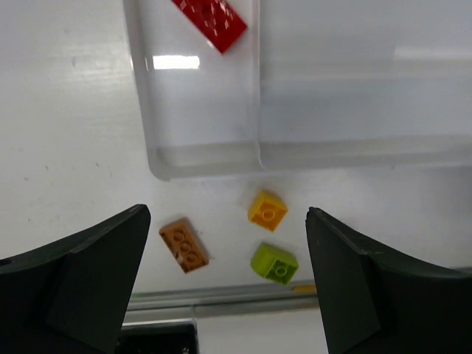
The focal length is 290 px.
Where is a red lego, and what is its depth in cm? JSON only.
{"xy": [214, 16], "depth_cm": 23.5}
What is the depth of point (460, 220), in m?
0.36
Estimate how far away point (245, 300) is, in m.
0.39
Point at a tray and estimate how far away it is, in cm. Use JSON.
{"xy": [330, 84], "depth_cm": 28.1}
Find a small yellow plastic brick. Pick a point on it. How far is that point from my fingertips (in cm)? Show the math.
Where the fingertips would meet: pixel (224, 212), depth ≈ 14.9 cm
Small yellow plastic brick: pixel (268, 210), depth ≈ 31.0 cm
Forward = object depth − fingertip depth = 31.0 − 14.9 = 16.1 cm
Right of the fingertips ≈ 4.0 cm
Down from the fingertips ≈ 1.6 cm
Total distance = √(forward² + right² + down²) = √(16.1² + 4.0² + 1.6²) = 16.7 cm
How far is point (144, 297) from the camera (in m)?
0.37
